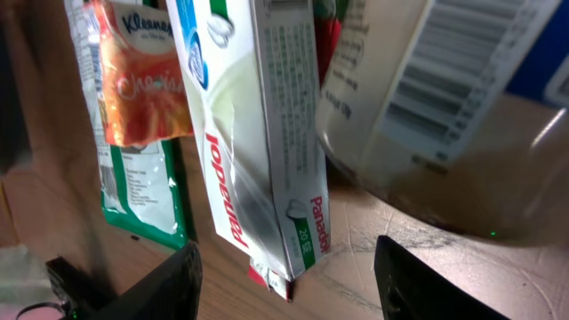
How big is the depth gap between the spot at pixel (52, 210) and the spot at pixel (143, 292)? Reply in plain English. The spot at pixel (52, 210) is farther by 16.3 in.
what is distance between the spot at pixel (143, 292) and the spot at pixel (340, 24)
Reply in plain English. About 3.6 in.
Between the spot at pixel (30, 132) and the spot at pixel (100, 132), what's closest to the camera? Reply in plain English. It's the spot at pixel (100, 132).
Estimate, in the real 3D scene, the distance from the spot at pixel (100, 132) to the spot at pixel (30, 132). Reply in plain English. My estimate is 12.0 in.
Depth estimate for the spot at pixel (340, 24), please. Reply in plain English. I'd say 3.6 in.
Guess how far the spot at pixel (328, 44) is from the lens. Reply in plain English. About 3.7 in.
Guess how far the spot at pixel (210, 100) is from the lens. Reply in plain English. The spot at pixel (210, 100) sits about 3.6 in away.
